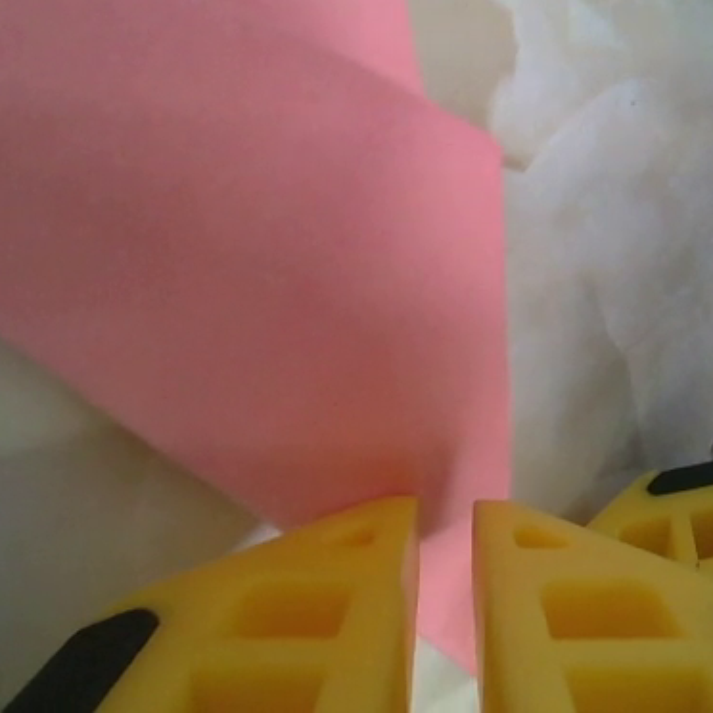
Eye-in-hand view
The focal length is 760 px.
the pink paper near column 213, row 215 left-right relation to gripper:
Left
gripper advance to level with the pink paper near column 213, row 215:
5 millimetres
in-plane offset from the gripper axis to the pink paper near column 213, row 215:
Left by 25 millimetres, up by 41 millimetres
